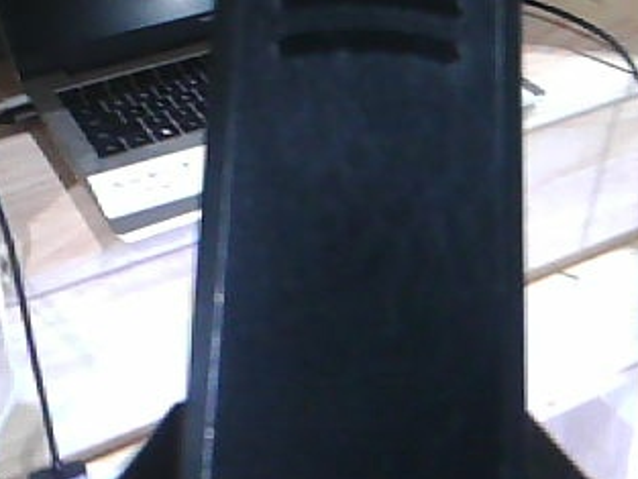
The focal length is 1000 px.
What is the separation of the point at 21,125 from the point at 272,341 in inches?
26.85

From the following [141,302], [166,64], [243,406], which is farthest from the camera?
[166,64]

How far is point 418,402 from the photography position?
9.3 centimetres

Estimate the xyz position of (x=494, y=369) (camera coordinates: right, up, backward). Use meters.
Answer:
(0.016, -0.012, -0.093)

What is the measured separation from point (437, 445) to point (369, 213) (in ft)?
0.074

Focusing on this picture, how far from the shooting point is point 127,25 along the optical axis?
791mm

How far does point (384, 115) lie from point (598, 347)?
838 millimetres

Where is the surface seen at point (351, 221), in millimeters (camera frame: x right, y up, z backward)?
(3, 2, -94)

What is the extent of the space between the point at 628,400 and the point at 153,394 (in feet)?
1.679

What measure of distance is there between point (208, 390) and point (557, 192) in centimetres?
70.5

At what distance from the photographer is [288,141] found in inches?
3.75

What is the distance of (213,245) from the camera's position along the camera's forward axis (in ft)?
0.312

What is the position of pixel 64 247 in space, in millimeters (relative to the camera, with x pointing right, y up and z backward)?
(-155, -5, -612)

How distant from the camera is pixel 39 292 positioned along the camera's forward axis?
1.972 ft

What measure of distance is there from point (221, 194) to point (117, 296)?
1.797ft

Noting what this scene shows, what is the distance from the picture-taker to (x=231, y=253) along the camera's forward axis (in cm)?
9.4

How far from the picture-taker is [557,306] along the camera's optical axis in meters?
0.834

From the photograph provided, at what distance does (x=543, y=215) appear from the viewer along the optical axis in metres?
0.774

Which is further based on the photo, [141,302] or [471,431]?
[141,302]

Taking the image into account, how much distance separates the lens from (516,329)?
0.095 m

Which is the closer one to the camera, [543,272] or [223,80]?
[223,80]

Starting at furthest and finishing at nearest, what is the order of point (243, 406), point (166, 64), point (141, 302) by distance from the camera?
1. point (166, 64)
2. point (141, 302)
3. point (243, 406)
